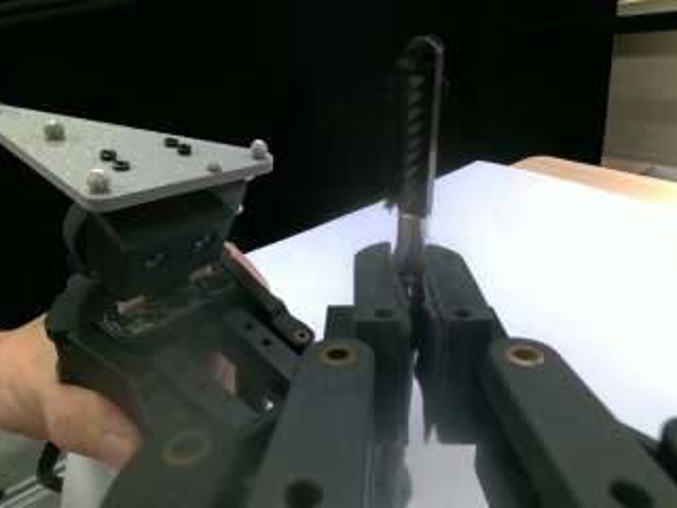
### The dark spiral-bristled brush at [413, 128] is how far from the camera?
3.3 inches

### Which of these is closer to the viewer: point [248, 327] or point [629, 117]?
Point [248, 327]

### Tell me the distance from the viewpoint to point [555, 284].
13.0 inches

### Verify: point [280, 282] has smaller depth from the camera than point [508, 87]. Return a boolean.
True

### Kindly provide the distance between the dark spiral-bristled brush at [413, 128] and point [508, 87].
58.7 inches

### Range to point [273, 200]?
44.6 inches

